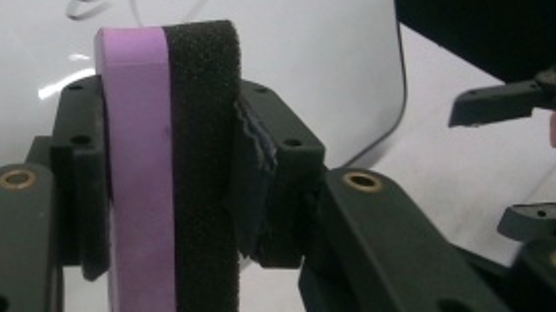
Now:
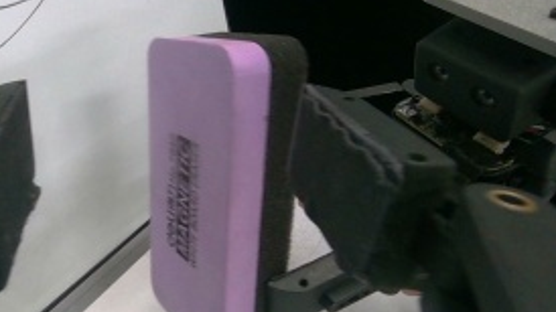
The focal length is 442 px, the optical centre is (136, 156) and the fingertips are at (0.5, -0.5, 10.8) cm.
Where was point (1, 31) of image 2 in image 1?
[179, 15]
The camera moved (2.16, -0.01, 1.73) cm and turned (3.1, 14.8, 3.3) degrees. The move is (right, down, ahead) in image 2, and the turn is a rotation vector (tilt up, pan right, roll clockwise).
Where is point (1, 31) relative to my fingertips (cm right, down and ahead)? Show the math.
In image 1: (179, 15)
Lens distortion: small
Without the rotation = (179, 15) rotated by (-3.1, -14.8, -3.3) degrees = (57, 41)
Disparity in x = 57 - 1 = 56 px
Pixels from centre = 57 - 136 = -79 px
Depth = (focal length × move right - pixels from centre × move ahead) / disparity = (442 × 2.16 - (-79) × 1.73) / 56 = (954.72 - (-136.67)) / 56 = 1091.39 / 56 = 19.5 cm
Right of the camera = (x - centre x) × depth / focal length = (1 - 136) × 19.5 / 442 = -6.0 cm
Down from the camera = (y - centre y) × depth / focal length = (31 - 156) × 19.5 / 442 = -5.5 cm
Offset = (right, down, depth) - fingertips = (-6.0, -5.5, 19.5) - (0.5, -0.5, 10.8) = (-6.5, -5.0, 8.7) cm
Would closing now pinch that exact spot? no
